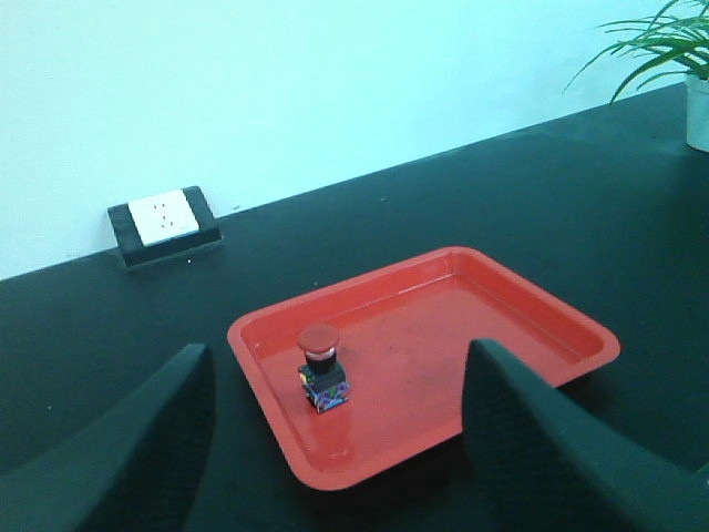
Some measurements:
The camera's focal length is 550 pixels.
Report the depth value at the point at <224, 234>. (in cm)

89.7 centimeters

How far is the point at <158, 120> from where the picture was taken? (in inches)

33.6 inches

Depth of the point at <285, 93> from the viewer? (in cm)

93.5 centimeters

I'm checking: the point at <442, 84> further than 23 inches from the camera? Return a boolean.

true

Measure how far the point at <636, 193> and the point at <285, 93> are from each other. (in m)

0.590 meters

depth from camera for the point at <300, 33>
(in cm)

90.8 centimeters

